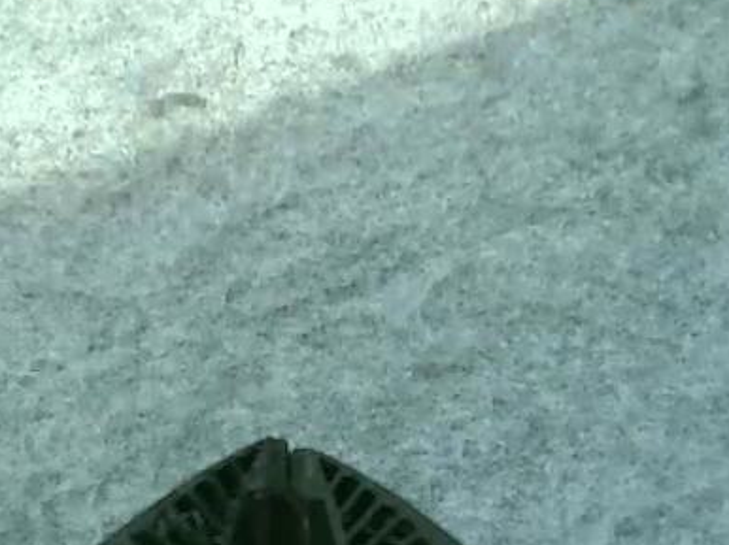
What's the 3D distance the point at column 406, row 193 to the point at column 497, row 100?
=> approx. 28 mm
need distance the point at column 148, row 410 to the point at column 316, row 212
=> approx. 53 mm
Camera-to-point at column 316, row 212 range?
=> approx. 177 mm
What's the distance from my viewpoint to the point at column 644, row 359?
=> approx. 162 mm
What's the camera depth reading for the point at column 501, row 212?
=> approx. 173 mm
